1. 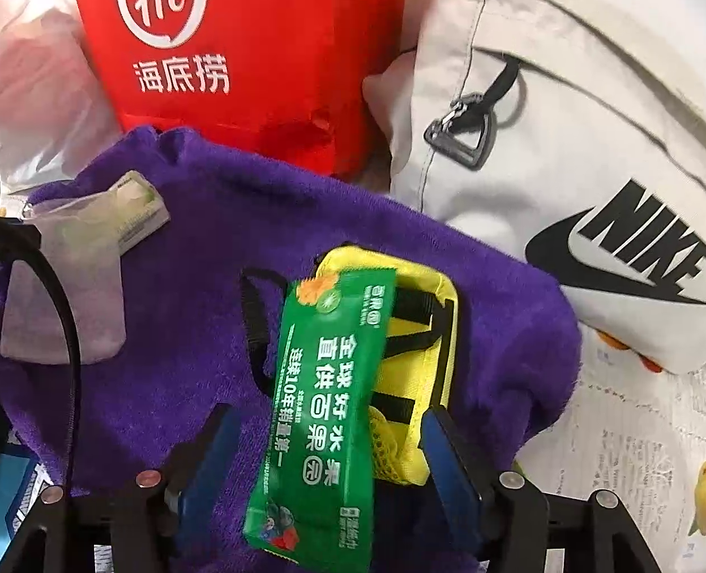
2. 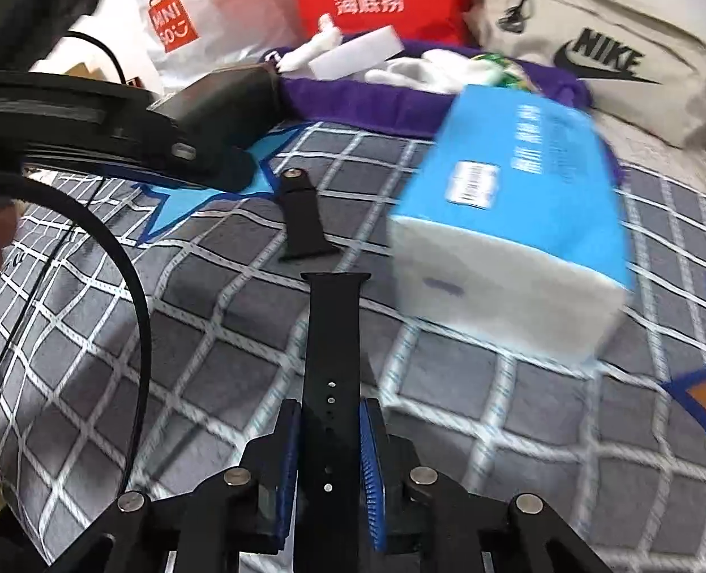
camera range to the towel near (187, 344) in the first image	16.7 cm.
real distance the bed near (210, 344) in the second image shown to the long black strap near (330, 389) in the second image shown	6.8 cm.
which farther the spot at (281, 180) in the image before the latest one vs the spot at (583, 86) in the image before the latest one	The spot at (281, 180) in the image before the latest one.
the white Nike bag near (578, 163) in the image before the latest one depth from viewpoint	13.6 cm.
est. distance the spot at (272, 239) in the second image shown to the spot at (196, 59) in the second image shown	43.5 cm.
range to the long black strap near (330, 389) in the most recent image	11.9 cm.
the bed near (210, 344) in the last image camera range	15.2 cm.
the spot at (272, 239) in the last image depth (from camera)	19.3 cm.
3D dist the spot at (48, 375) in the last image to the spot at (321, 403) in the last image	17.8 cm.
